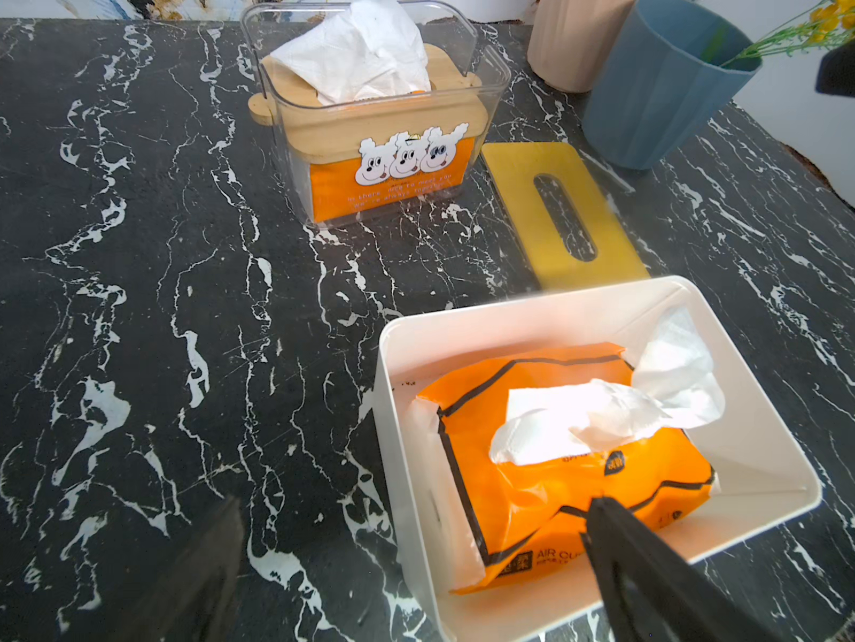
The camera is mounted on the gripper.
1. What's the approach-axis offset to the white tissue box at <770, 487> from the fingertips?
7.3 cm
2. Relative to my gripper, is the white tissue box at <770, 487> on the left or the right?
right
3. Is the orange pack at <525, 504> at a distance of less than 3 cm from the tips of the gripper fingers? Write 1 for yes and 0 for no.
0
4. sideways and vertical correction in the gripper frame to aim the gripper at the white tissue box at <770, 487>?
right by 19.4 cm and down by 8.1 cm
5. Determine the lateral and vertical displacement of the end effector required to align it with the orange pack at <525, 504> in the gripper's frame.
right by 4.2 cm and down by 4.1 cm
